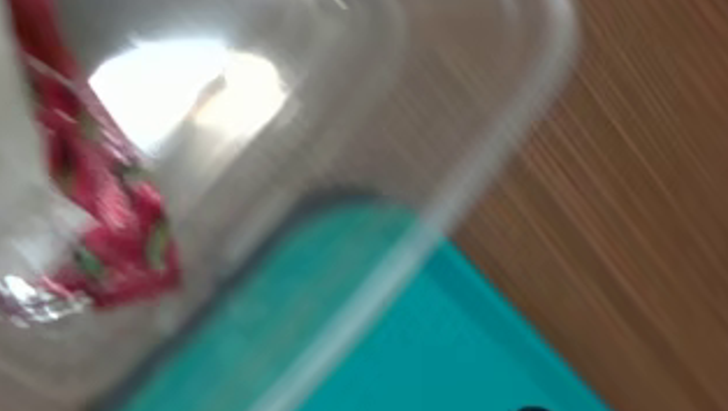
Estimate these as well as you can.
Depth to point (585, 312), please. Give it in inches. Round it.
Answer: 15 inches.
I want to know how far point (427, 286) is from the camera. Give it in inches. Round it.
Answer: 13 inches.
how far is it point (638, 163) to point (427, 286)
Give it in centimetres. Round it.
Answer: 12 centimetres.
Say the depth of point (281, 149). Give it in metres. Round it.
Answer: 0.28 metres.
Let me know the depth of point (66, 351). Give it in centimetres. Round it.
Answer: 26 centimetres.
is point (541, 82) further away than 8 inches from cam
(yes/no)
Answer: Yes.
